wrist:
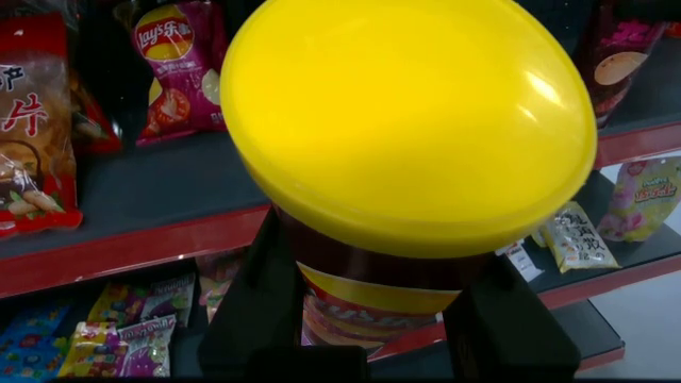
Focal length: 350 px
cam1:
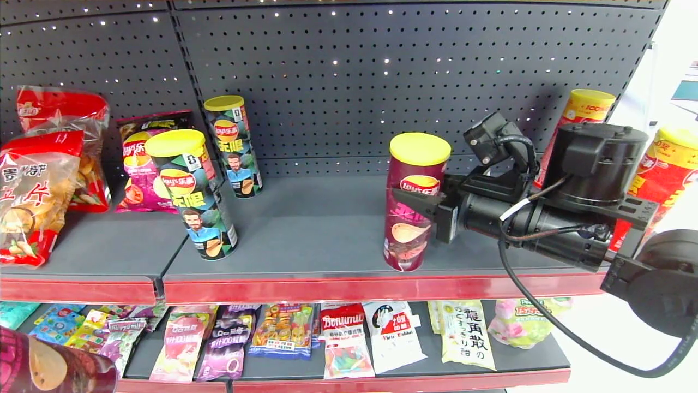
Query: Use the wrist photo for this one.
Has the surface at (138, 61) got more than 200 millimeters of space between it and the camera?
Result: yes
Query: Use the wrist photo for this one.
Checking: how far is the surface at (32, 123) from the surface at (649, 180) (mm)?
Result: 1067 millimeters
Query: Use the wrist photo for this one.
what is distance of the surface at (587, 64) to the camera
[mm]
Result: The camera is 399 millimeters from the surface at (587, 64).
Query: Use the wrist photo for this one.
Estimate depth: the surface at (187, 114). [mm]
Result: It's about 455 millimeters away.
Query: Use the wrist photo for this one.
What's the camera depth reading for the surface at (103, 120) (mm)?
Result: Approximately 473 millimeters.
